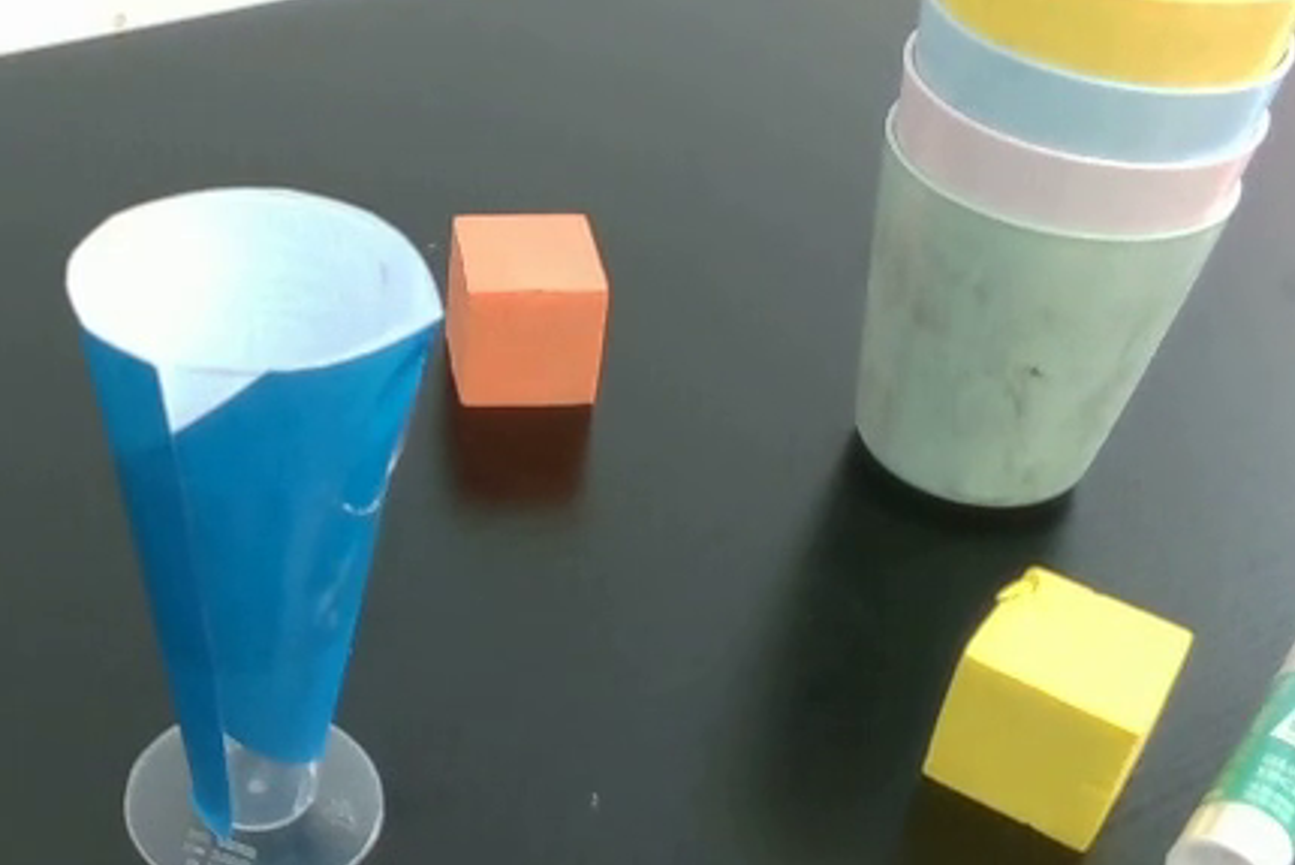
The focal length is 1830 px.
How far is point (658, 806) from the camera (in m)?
0.389
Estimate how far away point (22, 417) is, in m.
0.482
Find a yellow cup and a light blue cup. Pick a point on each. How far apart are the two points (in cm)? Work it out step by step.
Yellow cup: at (1221, 1), depth: about 36.8 cm
Light blue cup: at (1055, 106), depth: about 39.1 cm
Difference across the image: about 2.9 cm
Depth difference = 39.1 - 36.8 = 2.3 cm
Distance = sqrt(difference across the image^2 + depth difference^2) = sqrt(2.9^2 + 2.3^2) = 3.7 cm
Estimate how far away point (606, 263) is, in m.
0.565
